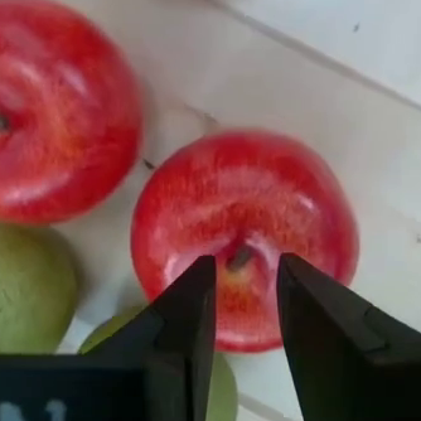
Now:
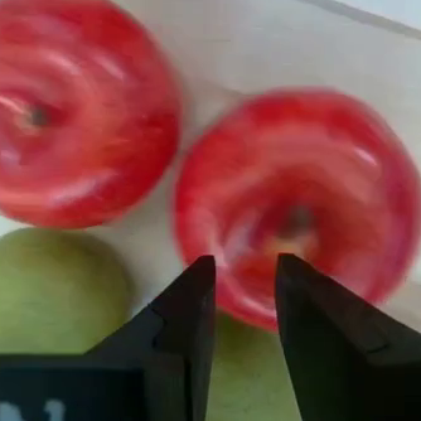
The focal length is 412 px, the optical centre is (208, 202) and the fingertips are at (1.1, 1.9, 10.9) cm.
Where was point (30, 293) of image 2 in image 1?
out of view
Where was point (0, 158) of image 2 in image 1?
out of view
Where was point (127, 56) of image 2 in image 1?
[93, 74]
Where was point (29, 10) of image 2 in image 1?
[2, 19]
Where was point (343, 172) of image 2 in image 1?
[288, 214]
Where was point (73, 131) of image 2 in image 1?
[33, 139]
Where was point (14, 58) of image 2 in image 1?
out of view
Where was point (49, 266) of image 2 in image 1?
[2, 256]
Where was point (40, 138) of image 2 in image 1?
[1, 140]
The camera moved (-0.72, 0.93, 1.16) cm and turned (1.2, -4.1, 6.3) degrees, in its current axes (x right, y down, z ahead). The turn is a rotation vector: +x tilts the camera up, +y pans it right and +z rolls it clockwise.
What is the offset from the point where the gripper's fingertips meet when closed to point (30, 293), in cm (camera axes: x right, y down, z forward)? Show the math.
Match in image 1: out of view, so can't triangulate
Depth by eye ≈ 15.9 cm
Right of the camera = (x − centre x) × depth / focal length = (30 − 208) × 15.9 / 412 = -6.9 cm
Down from the camera = (y − centre y) × depth / focal length = (293 − 202) × 15.9 / 412 = 3.5 cm
Offset = (right, down, depth) − fingertips = (-6.9, 3.5, 15.9) − (1.1, 1.9, 10.9) = (-8.0, 1.6, 5.0) cm
Is that point where the fingertips would close? no
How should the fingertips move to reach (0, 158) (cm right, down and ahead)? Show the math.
Match in image 1: out of view, so can't triangulate
Depth by eye ≈ 12.4 cm
Right of the camera = (x − centre x) × depth / focal length = (0 − 208) × 12.4 / 412 = -6.3 cm
Down from the camera = (y − centre y) × depth / focal length = (158 − 202) × 12.4 / 412 = -1.3 cm
Offset = (right, down, depth) − fingertips = (-6.3, -1.3, 12.4) − (1.1, 1.9, 10.9) = (-7.4, -3.2, 1.5) cm
Is that point where the fingertips would close? no
